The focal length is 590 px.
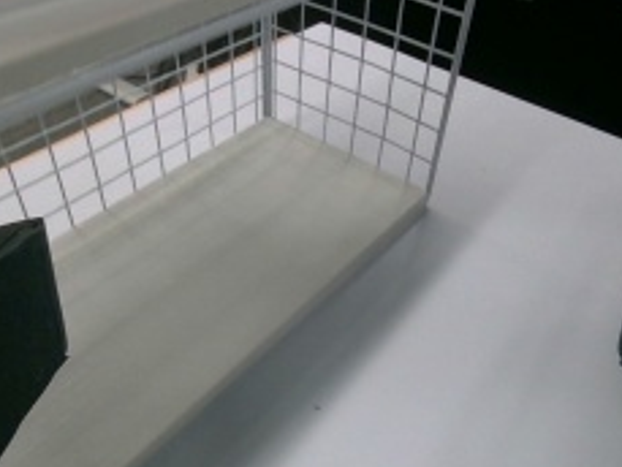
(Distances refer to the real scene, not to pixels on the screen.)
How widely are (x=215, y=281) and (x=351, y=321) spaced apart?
0.274 ft

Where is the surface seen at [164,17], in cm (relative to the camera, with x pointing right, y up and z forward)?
(-4.3, 6.2, 17.3)

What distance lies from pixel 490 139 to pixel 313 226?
0.205m

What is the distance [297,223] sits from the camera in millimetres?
387

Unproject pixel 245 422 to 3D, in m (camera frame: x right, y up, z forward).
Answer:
(-0.033, -0.096, 0.294)

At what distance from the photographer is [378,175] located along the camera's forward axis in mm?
433

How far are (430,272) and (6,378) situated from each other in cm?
32.8

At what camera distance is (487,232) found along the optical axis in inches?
16.34

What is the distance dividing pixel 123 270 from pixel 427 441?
0.197m

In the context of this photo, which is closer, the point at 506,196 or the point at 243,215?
the point at 243,215

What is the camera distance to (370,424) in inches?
11.70

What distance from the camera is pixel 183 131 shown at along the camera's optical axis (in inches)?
18.97

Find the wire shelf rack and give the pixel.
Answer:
(324, 82)

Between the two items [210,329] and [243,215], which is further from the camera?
[243,215]

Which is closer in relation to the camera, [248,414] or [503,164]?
[248,414]

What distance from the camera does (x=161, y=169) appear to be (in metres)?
0.418

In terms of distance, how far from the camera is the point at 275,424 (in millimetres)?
294

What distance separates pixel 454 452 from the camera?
288 mm
